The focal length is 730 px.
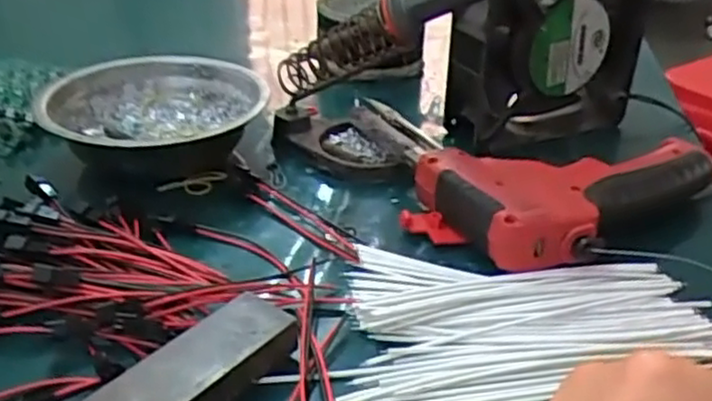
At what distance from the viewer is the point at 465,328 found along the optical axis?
0.30 m

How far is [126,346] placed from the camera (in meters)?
0.29

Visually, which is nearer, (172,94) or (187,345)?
(187,345)

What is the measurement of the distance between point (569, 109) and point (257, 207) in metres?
0.23

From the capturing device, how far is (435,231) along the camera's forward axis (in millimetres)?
361

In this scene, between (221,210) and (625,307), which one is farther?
(221,210)

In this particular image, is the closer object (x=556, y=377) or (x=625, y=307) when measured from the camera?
(x=556, y=377)

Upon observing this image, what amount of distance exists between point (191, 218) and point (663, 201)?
24.2 centimetres

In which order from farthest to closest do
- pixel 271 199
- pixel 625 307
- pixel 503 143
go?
pixel 503 143 → pixel 271 199 → pixel 625 307

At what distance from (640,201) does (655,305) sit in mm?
69

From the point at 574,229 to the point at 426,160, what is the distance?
0.09m

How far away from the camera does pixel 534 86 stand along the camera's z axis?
0.44 m

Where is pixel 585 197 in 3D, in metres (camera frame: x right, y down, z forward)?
(0.110, -0.002, 0.347)

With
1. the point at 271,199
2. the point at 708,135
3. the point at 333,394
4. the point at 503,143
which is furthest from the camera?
the point at 708,135

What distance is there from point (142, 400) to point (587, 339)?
0.17 m

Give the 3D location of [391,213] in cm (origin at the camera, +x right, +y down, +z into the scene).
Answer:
(1.9, 0.7, 38.8)

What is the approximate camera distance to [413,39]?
1.269ft

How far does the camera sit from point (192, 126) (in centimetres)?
46.3

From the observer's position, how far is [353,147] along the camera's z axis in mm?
446

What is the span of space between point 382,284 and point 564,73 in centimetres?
19.8

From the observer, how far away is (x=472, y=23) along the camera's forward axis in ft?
1.40

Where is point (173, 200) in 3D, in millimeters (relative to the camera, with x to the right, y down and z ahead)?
(-98, 0, 392)

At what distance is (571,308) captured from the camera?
30.7 cm
